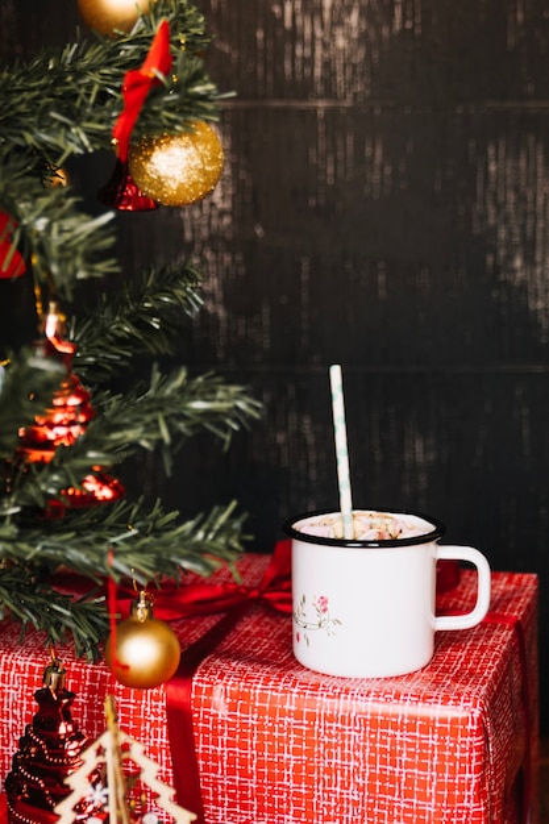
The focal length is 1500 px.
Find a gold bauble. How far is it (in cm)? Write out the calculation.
Location: (178, 165)
Edges: (133, 178), (221, 152)
Span in the image = √((221 − 133)² + (178 − 152)²) = 92 px
Physical span ≈ 5.1 cm
Distance from the camera = focal length × physical span ÷ span in the image = 1500 × 5.1 ÷ 92 = 83.2 cm
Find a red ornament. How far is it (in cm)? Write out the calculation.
Location: (65, 425)
Edges: (52, 304), (78, 504)
Span in the image = √((78 − 52)² + (504 − 304)²) = 202 px
Physical span ≈ 10.5 cm
Distance from the camera = focal length × physical span ÷ span in the image = 1500 × 10.5 ÷ 202 = 78.0 cm
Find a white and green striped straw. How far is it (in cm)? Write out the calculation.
Location: (341, 450)
Edges: (335, 363), (349, 539)
Span in the image = √((349 − 335)² + (539 − 363)²) = 177 px
Physical span ≈ 10.6 cm
Distance from the camera = focal length × physical span ÷ span in the image = 1500 × 10.6 ÷ 177 = 89.8 cm
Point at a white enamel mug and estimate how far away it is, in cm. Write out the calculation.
Location: (373, 594)
Edges: (294, 604), (489, 578)
Span in the image = √((489 − 294)² + (604 − 578)²) = 197 px
Physical span ≈ 11.6 cm
Distance from the camera = focal length × physical span ÷ span in the image = 1500 × 11.6 ÷ 197 = 88.3 cm
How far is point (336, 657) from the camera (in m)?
0.889
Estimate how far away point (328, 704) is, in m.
0.868
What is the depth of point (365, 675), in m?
0.888
